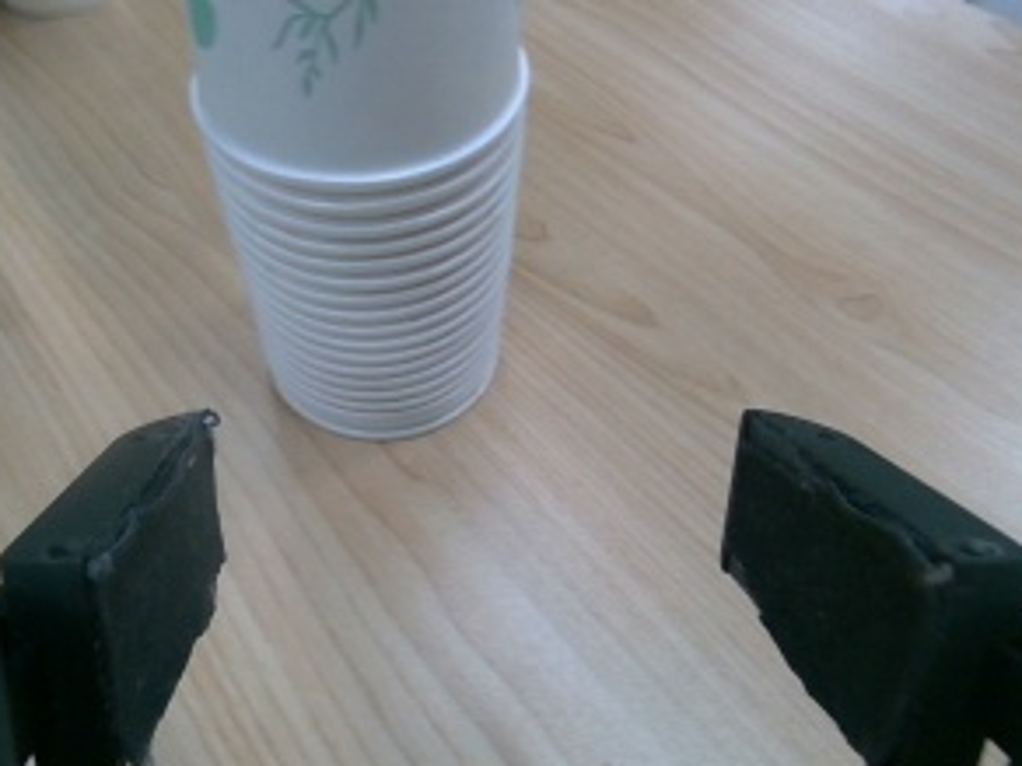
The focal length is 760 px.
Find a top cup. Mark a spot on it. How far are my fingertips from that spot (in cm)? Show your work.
Where the fingertips would meet: at (471, 463), depth ~ 11.2 cm
Top cup: at (348, 85), depth ~ 13.1 cm
Ahead = object depth - fingertip depth = 13.1 - 11.2 = 1.9 cm
Right of the fingertips ~ -2.0 cm
Down from the fingertips ~ -6.4 cm
Distance = sqrt(ahead**2 + right**2 + down**2) = sqrt(1.9**2 + (-2.0)**2 + (-6.4)**2) = 7.0 cm
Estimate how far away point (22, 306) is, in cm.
25.6
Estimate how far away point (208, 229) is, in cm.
27.4
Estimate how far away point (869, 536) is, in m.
0.073
